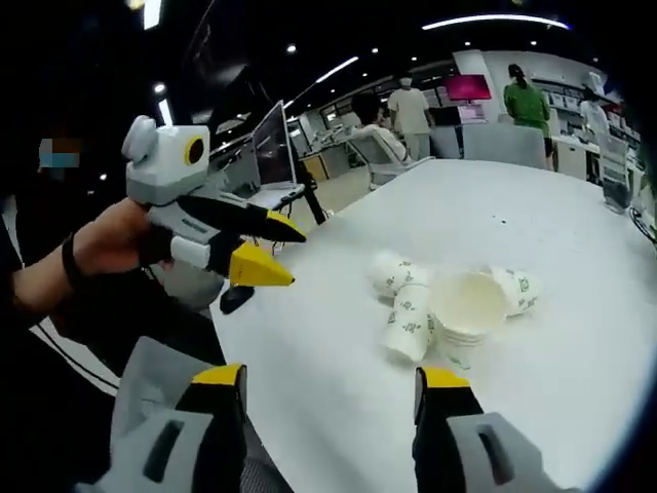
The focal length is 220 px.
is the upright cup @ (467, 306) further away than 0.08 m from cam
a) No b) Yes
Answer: b
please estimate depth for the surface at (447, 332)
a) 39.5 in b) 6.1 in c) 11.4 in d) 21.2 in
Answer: b
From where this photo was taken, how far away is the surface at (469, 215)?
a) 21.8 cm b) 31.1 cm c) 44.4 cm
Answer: c
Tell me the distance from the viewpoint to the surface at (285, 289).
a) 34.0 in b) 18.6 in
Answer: b
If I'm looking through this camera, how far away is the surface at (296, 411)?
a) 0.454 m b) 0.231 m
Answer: b
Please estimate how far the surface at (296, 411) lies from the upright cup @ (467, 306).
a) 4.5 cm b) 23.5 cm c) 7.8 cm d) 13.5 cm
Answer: b
